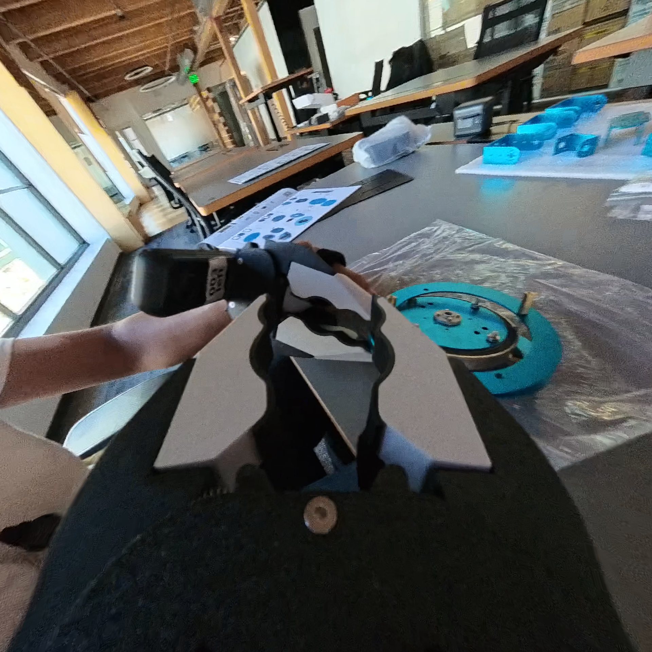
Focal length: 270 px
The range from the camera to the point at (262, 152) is 179 centimetres.
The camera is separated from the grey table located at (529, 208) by 35 centimetres.
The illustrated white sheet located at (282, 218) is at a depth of 62 centimetres.
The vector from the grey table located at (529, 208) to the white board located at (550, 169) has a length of 11 centimetres.
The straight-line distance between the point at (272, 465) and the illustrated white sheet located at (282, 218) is 50 centimetres.
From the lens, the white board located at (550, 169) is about 39 centimetres away.
